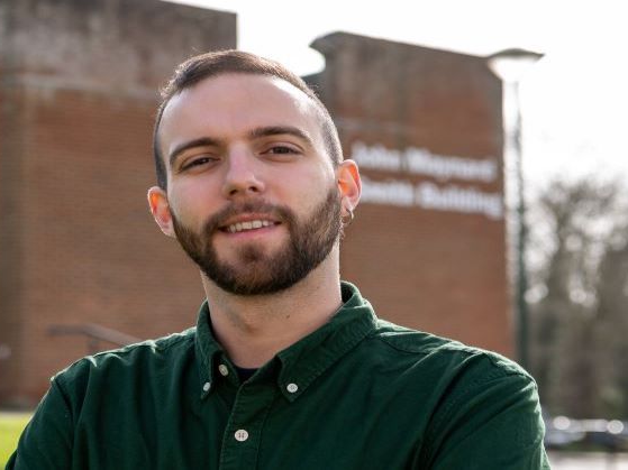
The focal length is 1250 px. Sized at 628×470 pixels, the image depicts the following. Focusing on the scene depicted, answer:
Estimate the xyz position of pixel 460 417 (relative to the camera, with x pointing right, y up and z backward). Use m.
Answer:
(0.27, -0.33, -2.28)

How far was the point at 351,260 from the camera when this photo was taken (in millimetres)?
23188

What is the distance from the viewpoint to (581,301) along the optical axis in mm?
44790

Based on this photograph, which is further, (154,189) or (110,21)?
(110,21)

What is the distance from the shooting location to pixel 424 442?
228 centimetres

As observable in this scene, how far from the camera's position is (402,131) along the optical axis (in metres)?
24.3

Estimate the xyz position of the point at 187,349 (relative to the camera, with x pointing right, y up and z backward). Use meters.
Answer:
(-0.26, -0.24, -2.61)

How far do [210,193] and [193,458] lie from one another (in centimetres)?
52

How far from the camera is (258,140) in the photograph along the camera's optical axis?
253 centimetres

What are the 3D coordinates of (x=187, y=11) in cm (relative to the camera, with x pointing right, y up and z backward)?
(-212, 373, -2089)

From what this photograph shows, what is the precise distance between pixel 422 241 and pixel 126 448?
2200 cm

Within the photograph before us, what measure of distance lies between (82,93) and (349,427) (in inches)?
729

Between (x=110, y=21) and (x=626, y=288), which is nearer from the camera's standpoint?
(x=110, y=21)

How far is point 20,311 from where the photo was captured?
769 inches

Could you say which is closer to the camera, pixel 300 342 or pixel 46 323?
pixel 300 342

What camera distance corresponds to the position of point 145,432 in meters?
2.45

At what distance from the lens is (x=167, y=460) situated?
7.80 feet

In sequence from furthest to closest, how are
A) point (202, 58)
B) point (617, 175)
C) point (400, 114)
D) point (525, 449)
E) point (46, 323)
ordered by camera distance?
point (617, 175)
point (400, 114)
point (46, 323)
point (202, 58)
point (525, 449)

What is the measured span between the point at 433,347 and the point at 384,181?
847 inches

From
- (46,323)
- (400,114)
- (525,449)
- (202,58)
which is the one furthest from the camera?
(400,114)

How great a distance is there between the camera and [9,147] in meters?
19.7

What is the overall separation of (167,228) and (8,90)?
695 inches

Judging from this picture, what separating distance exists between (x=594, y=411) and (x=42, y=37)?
104ft
